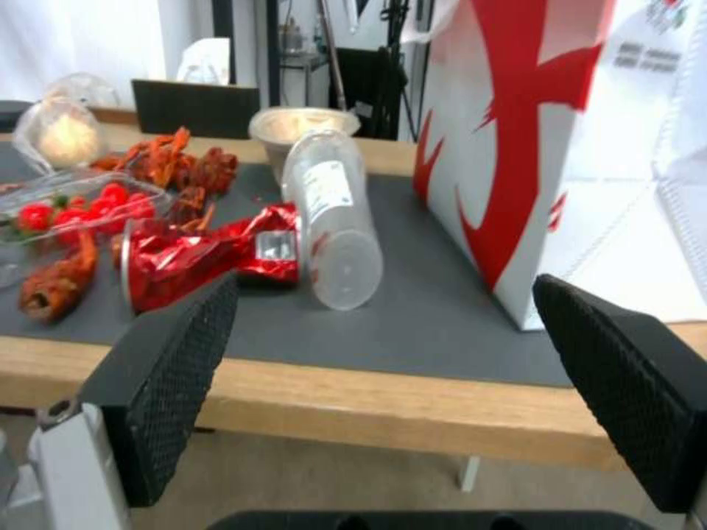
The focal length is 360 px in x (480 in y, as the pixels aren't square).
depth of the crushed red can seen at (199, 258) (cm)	27.7
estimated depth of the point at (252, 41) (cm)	116.1
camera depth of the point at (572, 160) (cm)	25.6
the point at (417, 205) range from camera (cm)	50.9
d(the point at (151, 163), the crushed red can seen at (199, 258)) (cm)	26.2
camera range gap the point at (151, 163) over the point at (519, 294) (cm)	17.7
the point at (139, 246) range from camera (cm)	26.6
